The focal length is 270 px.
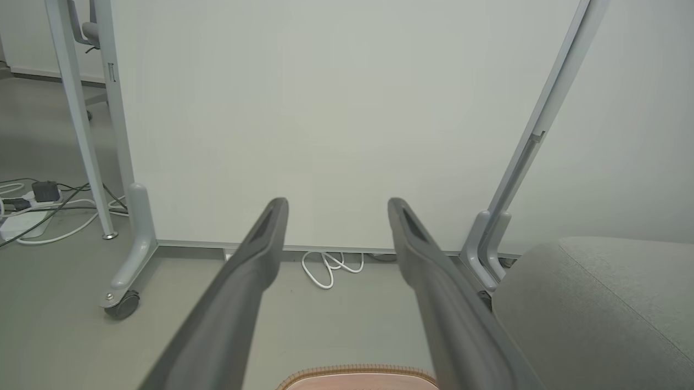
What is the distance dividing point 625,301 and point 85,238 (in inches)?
49.86

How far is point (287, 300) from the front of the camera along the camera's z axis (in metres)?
0.70

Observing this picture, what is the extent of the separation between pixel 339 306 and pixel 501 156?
1.971 feet

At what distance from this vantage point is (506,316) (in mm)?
583

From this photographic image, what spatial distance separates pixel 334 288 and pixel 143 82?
0.67 m

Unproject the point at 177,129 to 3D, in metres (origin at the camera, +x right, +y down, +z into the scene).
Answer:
(-0.375, -0.145, 0.577)

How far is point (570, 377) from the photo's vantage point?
431 millimetres

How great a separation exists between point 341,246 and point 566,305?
529mm

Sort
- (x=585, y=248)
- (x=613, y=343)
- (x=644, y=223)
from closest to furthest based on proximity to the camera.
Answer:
(x=613, y=343), (x=585, y=248), (x=644, y=223)

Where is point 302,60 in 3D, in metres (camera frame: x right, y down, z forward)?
(-0.091, -0.282, 0.544)

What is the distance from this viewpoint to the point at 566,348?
44.4 cm

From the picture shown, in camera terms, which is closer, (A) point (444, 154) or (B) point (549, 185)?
(A) point (444, 154)

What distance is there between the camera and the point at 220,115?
1.886 ft

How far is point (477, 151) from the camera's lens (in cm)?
70.9

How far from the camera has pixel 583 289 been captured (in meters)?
0.45

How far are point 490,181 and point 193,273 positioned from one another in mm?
870

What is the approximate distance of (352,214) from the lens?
751 millimetres

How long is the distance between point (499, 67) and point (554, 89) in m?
0.18

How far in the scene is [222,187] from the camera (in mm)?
659

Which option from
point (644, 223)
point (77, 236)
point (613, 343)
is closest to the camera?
point (613, 343)

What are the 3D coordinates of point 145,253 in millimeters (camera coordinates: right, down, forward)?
(-507, 148, 661)

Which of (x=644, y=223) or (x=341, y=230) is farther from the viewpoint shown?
(x=644, y=223)

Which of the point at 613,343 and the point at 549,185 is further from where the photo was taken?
the point at 549,185
